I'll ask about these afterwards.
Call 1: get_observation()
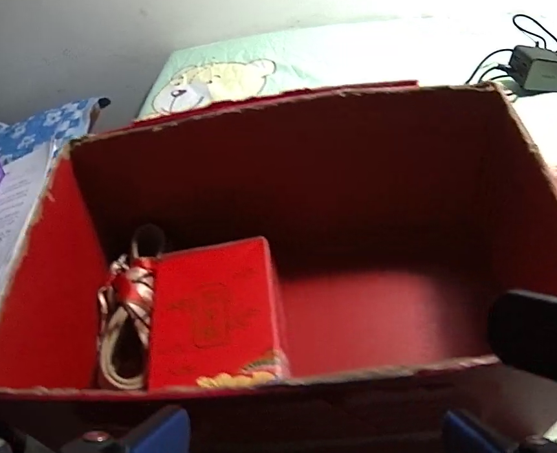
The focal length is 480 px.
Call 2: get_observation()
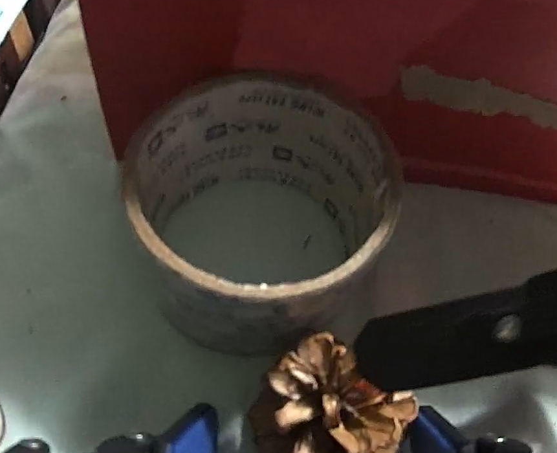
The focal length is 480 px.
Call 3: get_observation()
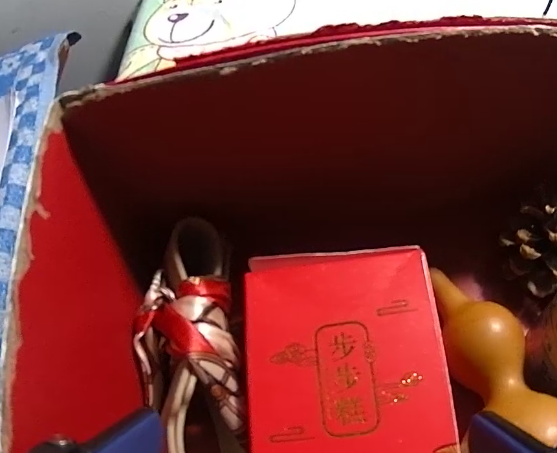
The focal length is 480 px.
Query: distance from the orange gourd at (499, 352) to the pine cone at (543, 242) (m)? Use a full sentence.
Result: Measured in 3D, the distance from the orange gourd at (499, 352) to the pine cone at (543, 242) is 0.065 metres.
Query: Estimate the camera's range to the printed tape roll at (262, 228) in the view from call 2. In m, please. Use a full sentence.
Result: The printed tape roll at (262, 228) in the view from call 2 lies at roughly 0.196 metres from the camera.
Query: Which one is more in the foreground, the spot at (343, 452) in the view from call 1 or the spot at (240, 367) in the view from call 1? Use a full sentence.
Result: Comparing the spot at (343, 452) in the view from call 1 and the spot at (240, 367) in the view from call 1, the smaller distance from the camera belongs to the spot at (343, 452) in the view from call 1.
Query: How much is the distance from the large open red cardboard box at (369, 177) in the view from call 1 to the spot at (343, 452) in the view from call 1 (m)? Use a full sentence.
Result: distance from the large open red cardboard box at (369, 177) in the view from call 1 to the spot at (343, 452) in the view from call 1 is roughly 0.189 metres
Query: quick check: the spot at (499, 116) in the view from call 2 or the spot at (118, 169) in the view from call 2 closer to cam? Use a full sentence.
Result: From the camera's viewpoint, the closer of the spot at (499, 116) in the view from call 2 and the spot at (118, 169) in the view from call 2 is the spot at (499, 116) in the view from call 2.
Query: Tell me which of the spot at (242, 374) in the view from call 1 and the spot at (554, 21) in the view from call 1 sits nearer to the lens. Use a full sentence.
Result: Depth-wise, of the spot at (242, 374) in the view from call 1 and the spot at (554, 21) in the view from call 1, the nearer is the spot at (242, 374) in the view from call 1.
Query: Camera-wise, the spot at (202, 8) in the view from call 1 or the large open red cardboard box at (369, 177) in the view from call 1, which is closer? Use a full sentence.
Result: The nearer to the camera, of the spot at (202, 8) in the view from call 1 and the large open red cardboard box at (369, 177) in the view from call 1, is the large open red cardboard box at (369, 177) in the view from call 1.
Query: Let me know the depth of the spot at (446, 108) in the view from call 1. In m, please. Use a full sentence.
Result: The spot at (446, 108) in the view from call 1 sits 0.293 metres from the camera.
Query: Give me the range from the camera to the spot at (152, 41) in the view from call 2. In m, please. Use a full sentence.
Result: In camera coordinates, the spot at (152, 41) in the view from call 2 has a depth of 0.147 metres.
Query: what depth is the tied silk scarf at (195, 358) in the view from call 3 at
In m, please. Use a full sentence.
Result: Along the camera's viewing axis, the tied silk scarf at (195, 358) in the view from call 3 is 0.188 metres out.
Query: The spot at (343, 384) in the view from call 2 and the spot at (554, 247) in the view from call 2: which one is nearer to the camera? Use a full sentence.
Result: The spot at (343, 384) in the view from call 2 and the spot at (554, 247) in the view from call 2 differ in depth, and the closer of them is the spot at (343, 384) in the view from call 2.
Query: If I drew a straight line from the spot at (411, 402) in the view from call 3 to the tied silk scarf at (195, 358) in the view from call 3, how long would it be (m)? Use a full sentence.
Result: The spot at (411, 402) in the view from call 3 and the tied silk scarf at (195, 358) in the view from call 3 sit about 0.088 metres from each other.
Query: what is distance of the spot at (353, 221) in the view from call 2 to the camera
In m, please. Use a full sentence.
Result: The distance between the camera and the spot at (353, 221) in the view from call 2 comes out to 0.179 metres.
